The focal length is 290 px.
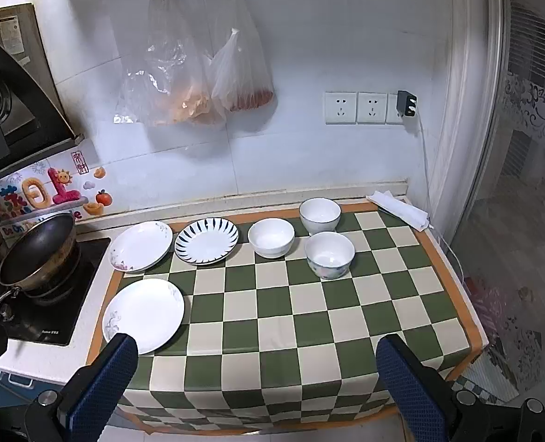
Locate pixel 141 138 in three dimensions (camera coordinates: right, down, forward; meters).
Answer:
(-0.353, -0.235, 0.711)

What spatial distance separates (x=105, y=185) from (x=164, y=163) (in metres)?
0.218

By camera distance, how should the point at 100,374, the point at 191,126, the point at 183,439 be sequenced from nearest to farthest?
the point at 100,374, the point at 191,126, the point at 183,439

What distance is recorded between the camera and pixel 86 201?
2.684 feet

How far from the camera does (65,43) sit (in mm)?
490

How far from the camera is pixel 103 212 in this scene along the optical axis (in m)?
0.858

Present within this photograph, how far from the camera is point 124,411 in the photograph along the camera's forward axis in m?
0.525

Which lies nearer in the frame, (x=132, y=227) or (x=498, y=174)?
(x=498, y=174)

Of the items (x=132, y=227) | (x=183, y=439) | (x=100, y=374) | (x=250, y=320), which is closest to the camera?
(x=100, y=374)

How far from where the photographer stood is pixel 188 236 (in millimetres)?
773

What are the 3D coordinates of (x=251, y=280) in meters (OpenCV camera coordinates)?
(-0.048, 0.137, 0.656)

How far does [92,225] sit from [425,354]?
1049 millimetres

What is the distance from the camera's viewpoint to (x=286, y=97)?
679 mm

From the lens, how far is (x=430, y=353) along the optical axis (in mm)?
471

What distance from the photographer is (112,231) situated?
2.829 ft

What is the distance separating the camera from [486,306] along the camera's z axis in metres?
0.685

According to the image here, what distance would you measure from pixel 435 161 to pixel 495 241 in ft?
0.955

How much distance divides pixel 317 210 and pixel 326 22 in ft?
1.623

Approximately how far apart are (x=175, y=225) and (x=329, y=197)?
0.487 m

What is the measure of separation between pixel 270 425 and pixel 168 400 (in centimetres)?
31.0

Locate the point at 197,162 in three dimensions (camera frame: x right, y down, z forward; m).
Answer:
(-0.209, -0.168, 0.781)

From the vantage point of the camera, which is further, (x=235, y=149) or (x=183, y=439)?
(x=183, y=439)

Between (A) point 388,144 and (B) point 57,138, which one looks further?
(A) point 388,144
